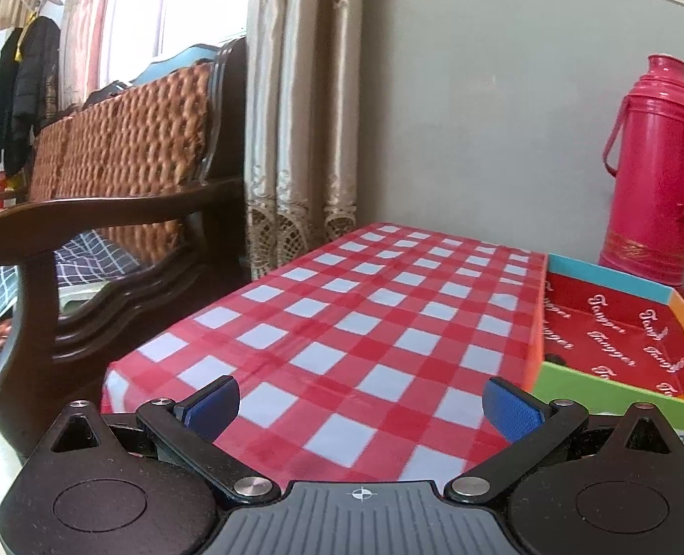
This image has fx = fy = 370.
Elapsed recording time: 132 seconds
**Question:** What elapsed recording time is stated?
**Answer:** The stated elapsed recording time is 132 seconds.

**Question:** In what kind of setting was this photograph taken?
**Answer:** An indoor domestic room

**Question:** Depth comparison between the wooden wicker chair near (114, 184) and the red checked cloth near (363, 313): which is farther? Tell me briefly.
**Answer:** The wooden wicker chair is deeper.

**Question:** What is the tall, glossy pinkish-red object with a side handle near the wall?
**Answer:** It appears to be a vacuum flask or a jug.

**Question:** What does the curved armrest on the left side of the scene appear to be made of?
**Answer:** The armrest appears to be made of dark, polished wood.

